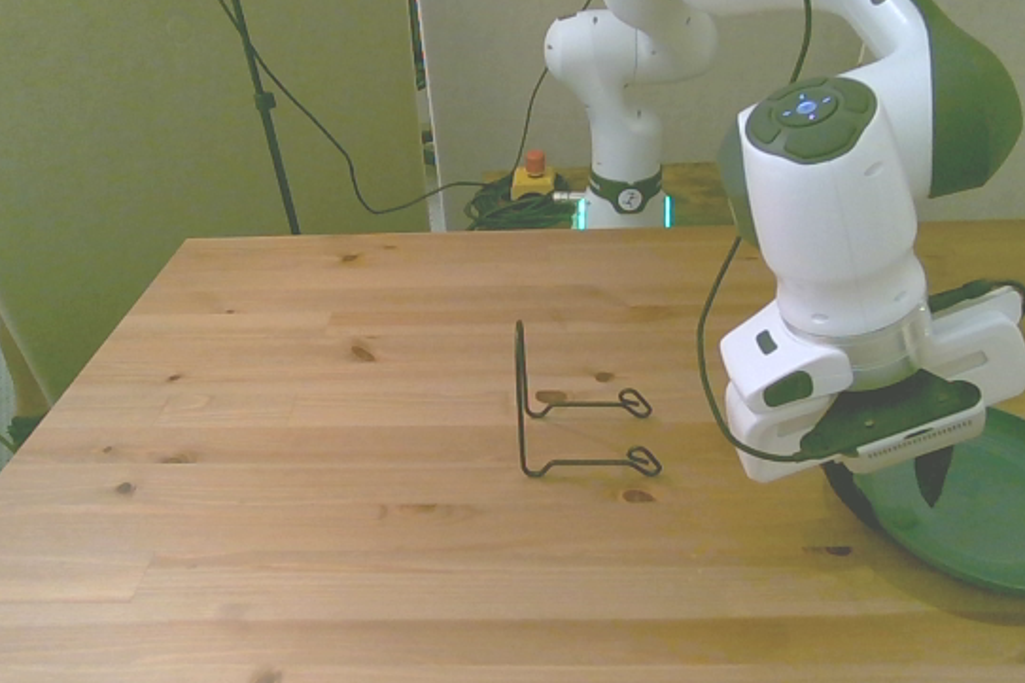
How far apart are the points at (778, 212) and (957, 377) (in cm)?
19.0
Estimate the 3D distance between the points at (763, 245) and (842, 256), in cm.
5.0
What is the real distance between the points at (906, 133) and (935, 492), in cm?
27.4
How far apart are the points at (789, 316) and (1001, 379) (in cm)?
15.6
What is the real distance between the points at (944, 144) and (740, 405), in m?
0.204
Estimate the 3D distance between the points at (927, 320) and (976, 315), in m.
0.055
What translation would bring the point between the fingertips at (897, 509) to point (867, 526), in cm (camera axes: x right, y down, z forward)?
-2.7, 1.1, -0.8
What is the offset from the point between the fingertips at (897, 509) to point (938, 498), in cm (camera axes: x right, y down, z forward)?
2.0, -1.5, -2.1
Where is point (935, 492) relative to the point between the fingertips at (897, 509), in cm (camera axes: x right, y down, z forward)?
1.5, -2.0, -2.4
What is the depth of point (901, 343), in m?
0.433
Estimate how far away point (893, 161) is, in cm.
38.4
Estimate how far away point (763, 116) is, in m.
0.411
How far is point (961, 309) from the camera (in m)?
0.470
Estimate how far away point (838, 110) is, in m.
0.386
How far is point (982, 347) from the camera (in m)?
0.468
